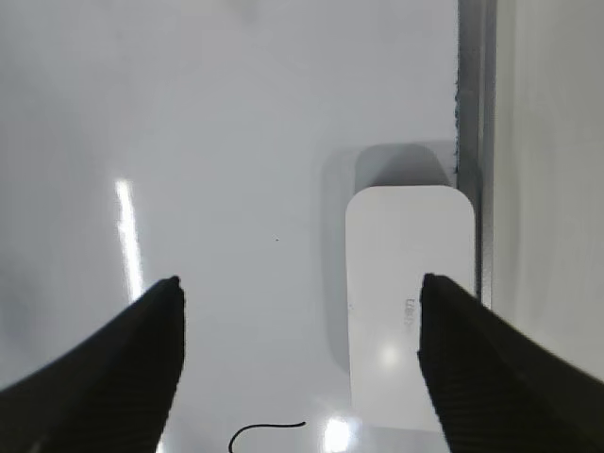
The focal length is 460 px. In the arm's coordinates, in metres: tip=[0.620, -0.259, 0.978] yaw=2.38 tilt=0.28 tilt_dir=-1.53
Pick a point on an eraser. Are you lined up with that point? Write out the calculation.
Eraser: at (408, 302)
Where the gripper would land: (347, 196)
Error right in the image ≈ 0.036 m
Error up in the image ≈ -0.049 m
Image right, in the arm's axes = (cos(yaw), sin(yaw)) = (cos(2.38), sin(2.38)) = (-0.724, 0.690)
Image up, in the arm's axes = (-sin(yaw), cos(yaw)) = (-0.690, -0.724)
Move = error right × image right + error up × image up = 0.036 × (-0.724, 0.690) + (-0.049) × (-0.690, -0.724) = (0.008, 0.060) m
Target = tip + move = (0.620, -0.259) + (0.008, 0.060) = (0.628, -0.199) m
Length of the move = √(0.008² + 0.060²) = 0.061 m
Lined up (within 0.02 m)? 0.061 ≥ 0.02, so no
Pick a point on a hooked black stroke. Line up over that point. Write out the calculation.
Hooked black stroke: at (266, 426)
Where the gripper would land: (347, 196)
Error right in the image ≈ -0.047 m
Error up in the image ≈ -0.152 m
Image right, in the arm's axes = (cos(yaw), sin(yaw)) = (cos(2.38), sin(2.38)) = (-0.724, 0.690)
Image up, in the arm's axes = (-sin(yaw), cos(yaw)) = (-0.690, -0.724)
Move = error right × image right + error up × image up = -0.047 × (-0.724, 0.690) + (-0.152) × (-0.690, -0.724) = (0.139, 0.078) m
Target = tip + move = (0.620, -0.259) + (0.139, 0.078) = (0.759, -0.181) m
Length of the move = √(0.139² + 0.078²) = 0.159 m
Lined up before the move (within 0.02 m)? 0.159 ≥ 0.02, so no
